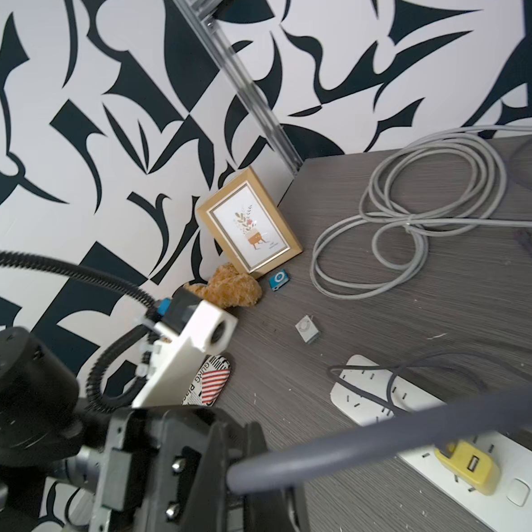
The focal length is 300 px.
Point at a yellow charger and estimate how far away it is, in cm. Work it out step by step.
Location: (466, 459)
Edges: (459, 477), (480, 449)
Apparent size = √((480 − 459)² + (477 − 449)²) = 35 px
Real size ≈ 2.8 cm
Distance = focal length × real size ÷ apparent size = 300 × 2.8 ÷ 35 = 24.0 cm
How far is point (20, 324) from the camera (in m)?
0.543
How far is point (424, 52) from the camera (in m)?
0.472
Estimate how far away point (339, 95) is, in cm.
61.6
